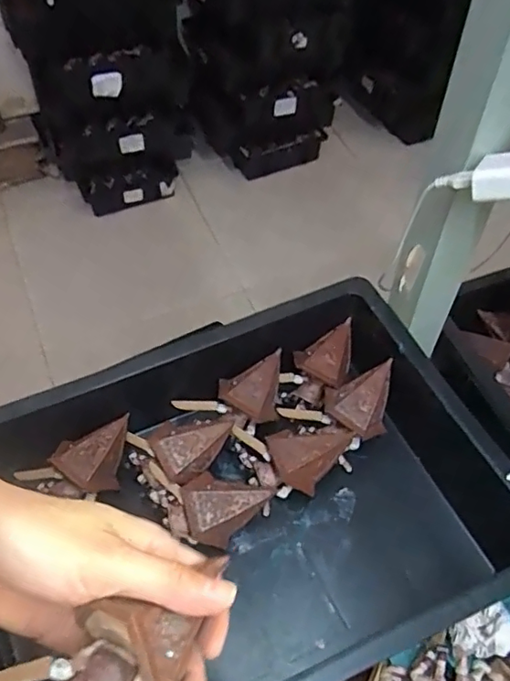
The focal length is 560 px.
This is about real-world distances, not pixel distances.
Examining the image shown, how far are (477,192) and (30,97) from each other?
5.544 ft

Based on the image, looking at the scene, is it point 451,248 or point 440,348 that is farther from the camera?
point 440,348

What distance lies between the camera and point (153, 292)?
178.8 cm

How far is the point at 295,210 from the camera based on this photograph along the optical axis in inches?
70.62

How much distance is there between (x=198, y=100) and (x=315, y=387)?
1388mm

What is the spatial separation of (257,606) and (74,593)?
0.930 feet

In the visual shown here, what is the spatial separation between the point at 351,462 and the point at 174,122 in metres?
1.445

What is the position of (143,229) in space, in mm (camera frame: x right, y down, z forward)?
(-337, -318, 1776)

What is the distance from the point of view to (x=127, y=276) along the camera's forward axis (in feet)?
5.900

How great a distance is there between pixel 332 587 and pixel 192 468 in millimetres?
161

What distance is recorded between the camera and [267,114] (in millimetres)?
1864

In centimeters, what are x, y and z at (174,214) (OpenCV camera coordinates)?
(-24.5, -36.0, 177.9)

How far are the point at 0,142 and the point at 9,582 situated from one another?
5.965ft

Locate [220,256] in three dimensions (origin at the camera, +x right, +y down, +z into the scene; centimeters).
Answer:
(-10.3, -23.5, 175.6)

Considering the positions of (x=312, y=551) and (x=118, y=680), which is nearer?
(x=118, y=680)

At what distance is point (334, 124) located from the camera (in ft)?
6.160

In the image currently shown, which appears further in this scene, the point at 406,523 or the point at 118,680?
the point at 406,523

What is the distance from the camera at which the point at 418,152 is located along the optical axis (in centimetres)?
190.3

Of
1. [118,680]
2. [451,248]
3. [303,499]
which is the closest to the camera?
[118,680]

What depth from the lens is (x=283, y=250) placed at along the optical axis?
5.786 feet

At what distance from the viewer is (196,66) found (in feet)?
5.481

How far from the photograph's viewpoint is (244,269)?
1.753 metres

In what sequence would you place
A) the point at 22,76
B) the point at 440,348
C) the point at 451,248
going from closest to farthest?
the point at 451,248, the point at 440,348, the point at 22,76
